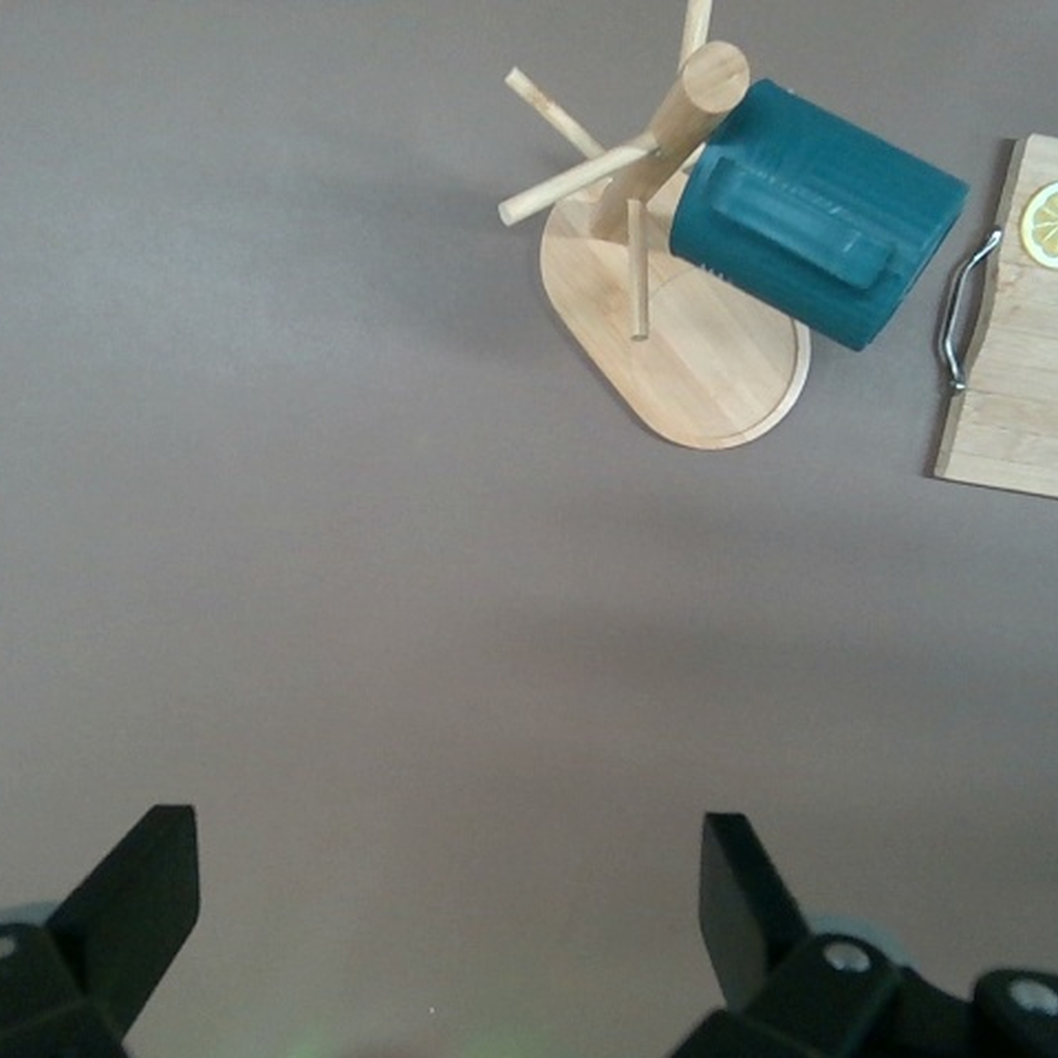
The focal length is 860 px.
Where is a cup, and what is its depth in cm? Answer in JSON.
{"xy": [818, 184], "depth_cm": 32.6}
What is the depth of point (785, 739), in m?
0.664
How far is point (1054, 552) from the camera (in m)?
0.645
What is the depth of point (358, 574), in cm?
63.0
